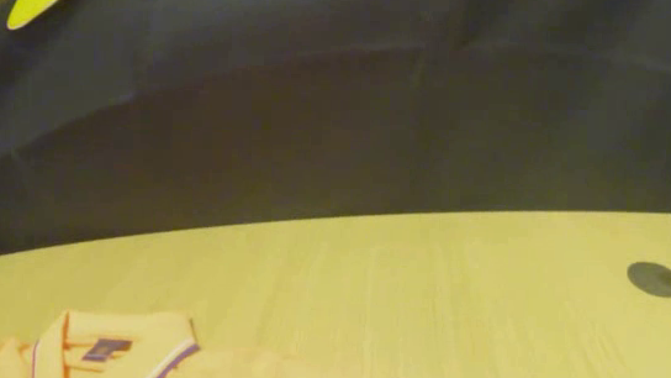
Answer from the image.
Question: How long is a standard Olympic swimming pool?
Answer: A standard Olympic swimming pool is 50 meters long.

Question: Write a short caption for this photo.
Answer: Collared shirt on a tabletop before a dark backdrop

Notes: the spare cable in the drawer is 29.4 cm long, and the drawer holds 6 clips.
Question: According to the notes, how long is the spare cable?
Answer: The spare cable is 29.4 cm long.

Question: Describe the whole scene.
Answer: A light, yellowish tabletop with a wood-like grain fills the lower part of the view, with a dark cloth-like backdrop behind it. The collar of a pale orange garment shows at the bottom left, and a dark round spot sits near the right edge. A bit of something bright yellow pokes in at the top left corner.

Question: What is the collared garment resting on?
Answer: A light wooden-looking table

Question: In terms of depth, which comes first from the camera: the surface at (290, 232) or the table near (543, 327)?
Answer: For the surface at (290, 232) versus the table near (543, 327), closer to the camera is the table near (543, 327).

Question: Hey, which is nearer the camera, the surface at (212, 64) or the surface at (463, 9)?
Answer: The nearer to the camera, of the surface at (212, 64) and the surface at (463, 9), is the surface at (463, 9).

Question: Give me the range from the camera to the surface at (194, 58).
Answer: The depth of the surface at (194, 58) is 39.4cm.

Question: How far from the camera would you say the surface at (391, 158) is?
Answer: The surface at (391, 158) sits 40.0cm from the camera.

